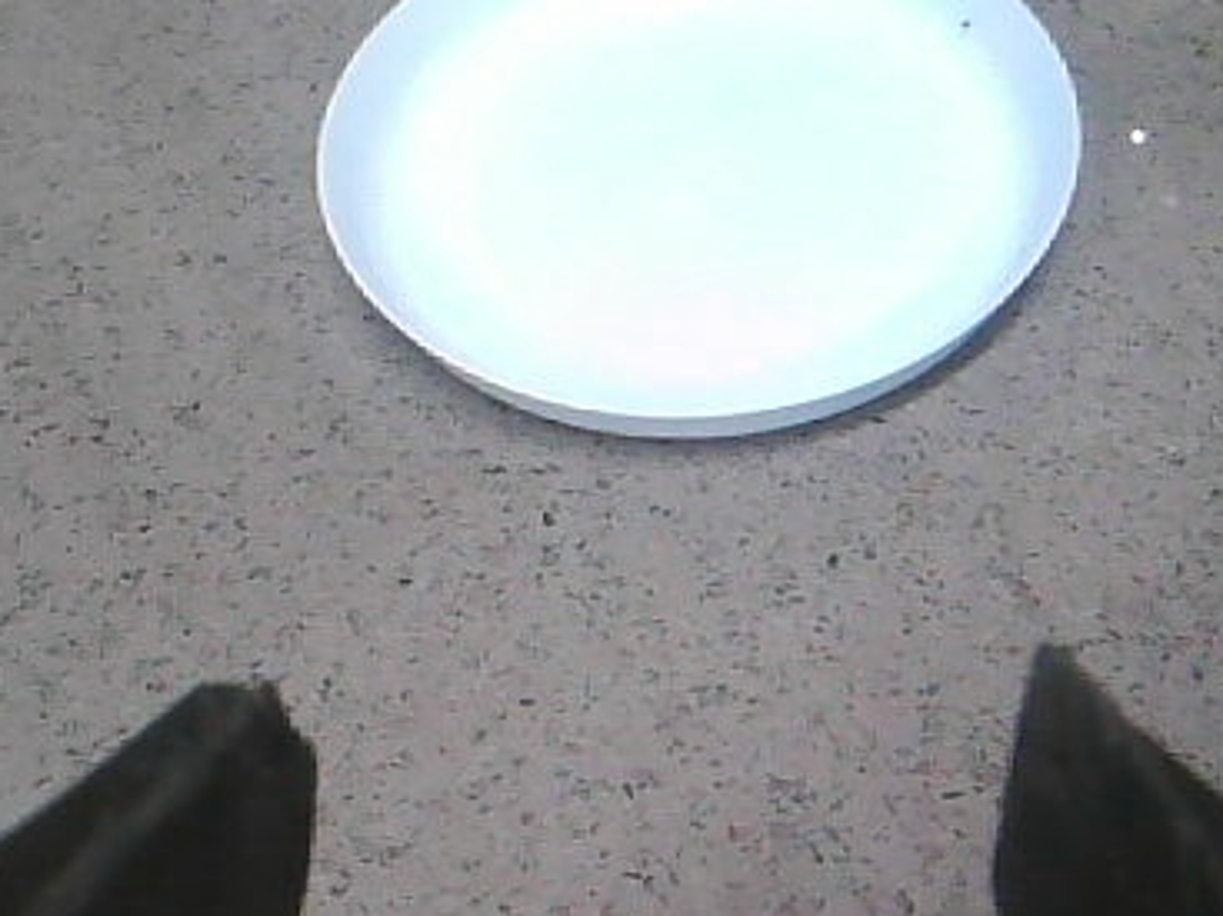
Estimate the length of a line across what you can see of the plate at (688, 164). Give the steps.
Actual size ≈ 18.2 cm
Edges: (318, 164), (1074, 164)
Apparent size = 1074 - 318 = 756 px
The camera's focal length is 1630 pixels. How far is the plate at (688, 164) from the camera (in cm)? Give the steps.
Depth = focal length × actual size / apparent size = 1630 × 18.2 / 756 = 39.2 cm
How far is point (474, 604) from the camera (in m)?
0.34
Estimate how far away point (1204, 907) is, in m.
0.09
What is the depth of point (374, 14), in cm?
46.6
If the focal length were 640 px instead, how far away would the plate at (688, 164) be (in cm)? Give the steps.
Depth = focal length × actual size / apparent size = 640 × 18.2 / 756 = 15.4 cm
